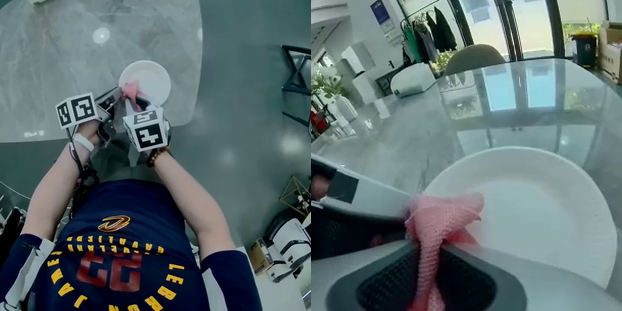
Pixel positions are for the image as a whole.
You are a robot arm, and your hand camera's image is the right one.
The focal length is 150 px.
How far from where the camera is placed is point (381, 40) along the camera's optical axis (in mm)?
2416

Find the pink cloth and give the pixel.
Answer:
(435,218)

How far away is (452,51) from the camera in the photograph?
2.53 meters

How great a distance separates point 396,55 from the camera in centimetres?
263.9

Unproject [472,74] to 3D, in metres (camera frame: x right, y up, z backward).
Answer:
(0.027, 0.260, -0.468)

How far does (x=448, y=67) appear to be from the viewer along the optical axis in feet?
2.33

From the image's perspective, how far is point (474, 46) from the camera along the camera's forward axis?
0.65m

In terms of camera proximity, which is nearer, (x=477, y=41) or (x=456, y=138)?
(x=456, y=138)

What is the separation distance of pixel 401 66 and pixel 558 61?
3114 mm

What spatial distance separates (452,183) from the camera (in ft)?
0.51

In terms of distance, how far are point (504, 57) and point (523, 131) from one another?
127.59 inches

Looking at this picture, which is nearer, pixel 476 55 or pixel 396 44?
pixel 476 55

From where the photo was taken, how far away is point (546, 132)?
190mm

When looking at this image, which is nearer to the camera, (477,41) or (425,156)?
(425,156)

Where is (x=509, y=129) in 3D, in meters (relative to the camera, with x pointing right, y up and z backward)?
(0.059, 0.036, -0.212)

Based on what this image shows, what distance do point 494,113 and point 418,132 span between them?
0.442 ft

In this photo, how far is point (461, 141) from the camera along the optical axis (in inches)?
8.50

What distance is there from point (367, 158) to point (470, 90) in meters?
0.28
